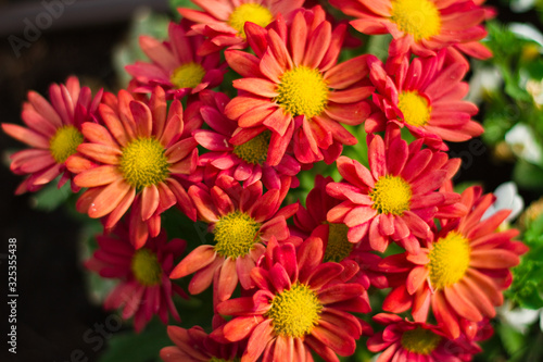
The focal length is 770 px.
Input: What's the span of the yellow pollen disc at pixel (449, 260) along its longest direction (cm)? Answer in a sentence.
Output: The longest measurement of the yellow pollen disc at pixel (449, 260) is around 1.9 cm.
Input: Out of the yellow pollen disc at pixel (449, 260) and the white flower at pixel (506, 201), which one is the farther away? Answer in a sentence.
Output: Of the yellow pollen disc at pixel (449, 260) and the white flower at pixel (506, 201), the one sitting further away is the white flower.
Input: Estimate how far the red chrysanthemum flower at pixel (295, 308) lies from the white flower at pixel (506, 201) in the physical scene. (Unit: cm) Answer in a sentence.
Output: The actual distance between the white flower at pixel (506, 201) and the red chrysanthemum flower at pixel (295, 308) is close to 11.0 cm.
Input: From this photo, how wide is the white flower at pixel (506, 201) (cm)? Answer in a sentence.
Output: The width of the white flower at pixel (506, 201) is 1.7 cm.
Input: Estimate the red chrysanthemum flower at pixel (295, 308)'s real width, not how big it looks in the image. (Unit: cm) Answer in a sentence.
Output: A grasp on the red chrysanthemum flower at pixel (295, 308) requires a jaw opening of about 4.6 cm.
